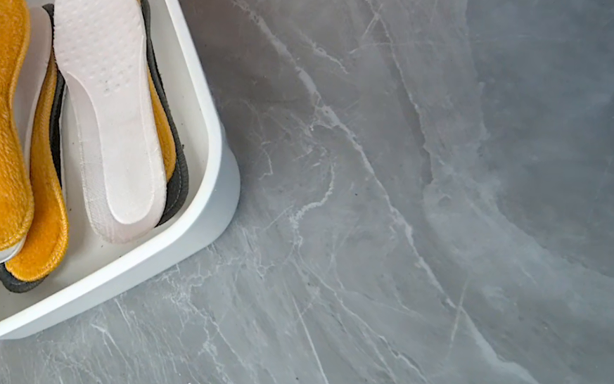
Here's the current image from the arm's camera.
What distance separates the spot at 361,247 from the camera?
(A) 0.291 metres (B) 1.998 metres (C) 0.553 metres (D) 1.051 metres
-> (A) 0.291 metres
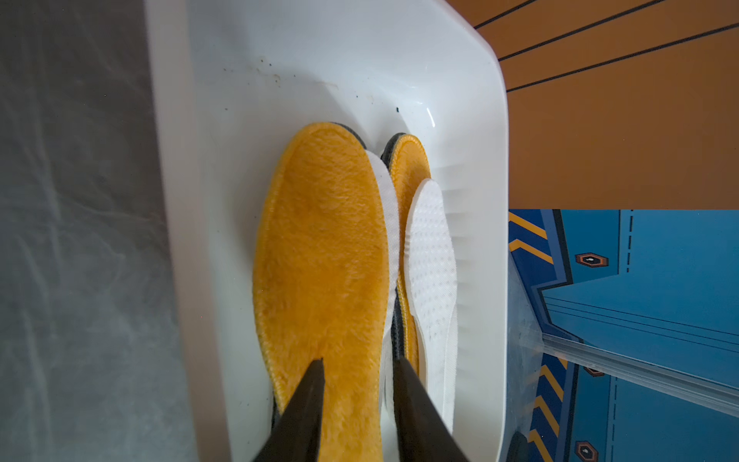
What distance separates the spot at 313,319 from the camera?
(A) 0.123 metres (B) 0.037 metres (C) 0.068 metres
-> (A) 0.123 metres
